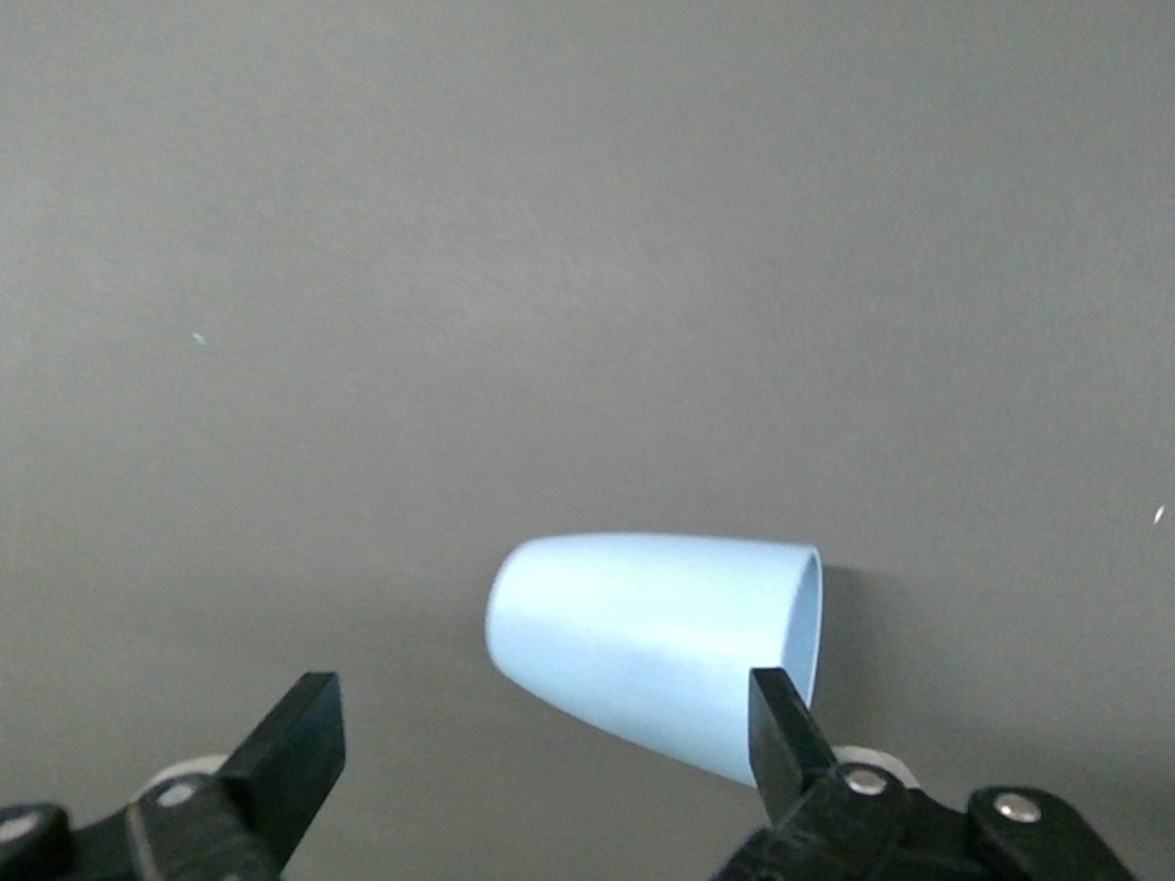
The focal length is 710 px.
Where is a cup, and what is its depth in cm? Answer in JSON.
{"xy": [652, 639], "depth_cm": 21.6}
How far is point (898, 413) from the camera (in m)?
0.26
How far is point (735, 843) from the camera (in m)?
0.28
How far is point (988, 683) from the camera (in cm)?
24.9
